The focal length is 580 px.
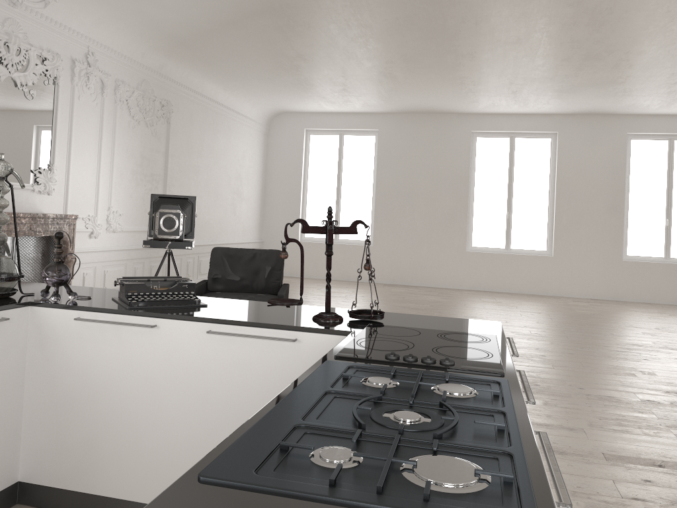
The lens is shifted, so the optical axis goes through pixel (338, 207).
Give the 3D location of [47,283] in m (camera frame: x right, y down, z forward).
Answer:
(-1.30, 0.34, 2.62)

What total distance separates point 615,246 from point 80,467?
1169cm

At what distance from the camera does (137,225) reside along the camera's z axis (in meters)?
8.62

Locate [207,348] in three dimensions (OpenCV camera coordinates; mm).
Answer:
(-535, 577, 2381)

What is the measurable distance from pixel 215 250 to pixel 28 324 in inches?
155

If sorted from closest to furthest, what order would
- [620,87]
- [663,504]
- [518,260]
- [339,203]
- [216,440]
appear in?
[216,440], [663,504], [620,87], [518,260], [339,203]

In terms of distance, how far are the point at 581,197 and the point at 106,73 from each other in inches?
371

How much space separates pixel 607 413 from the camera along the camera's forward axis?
431cm

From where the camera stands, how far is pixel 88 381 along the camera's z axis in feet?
8.19

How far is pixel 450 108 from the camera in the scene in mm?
12253

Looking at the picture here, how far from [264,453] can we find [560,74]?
9.34 m

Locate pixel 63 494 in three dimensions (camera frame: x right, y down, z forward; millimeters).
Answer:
(-1179, 1232, 2508)

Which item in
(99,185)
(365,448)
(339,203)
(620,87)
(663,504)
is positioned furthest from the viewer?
(339,203)

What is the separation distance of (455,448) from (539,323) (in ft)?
26.0

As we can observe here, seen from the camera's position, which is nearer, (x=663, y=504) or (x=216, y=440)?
(x=216, y=440)

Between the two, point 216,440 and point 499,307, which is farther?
point 499,307

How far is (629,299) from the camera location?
39.1 ft

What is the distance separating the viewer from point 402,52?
849cm

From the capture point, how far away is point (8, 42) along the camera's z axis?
6.09 meters

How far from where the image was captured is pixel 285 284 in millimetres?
6522

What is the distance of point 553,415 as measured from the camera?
418 cm

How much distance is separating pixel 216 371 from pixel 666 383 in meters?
4.62

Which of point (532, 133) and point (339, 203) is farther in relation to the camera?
point (339, 203)
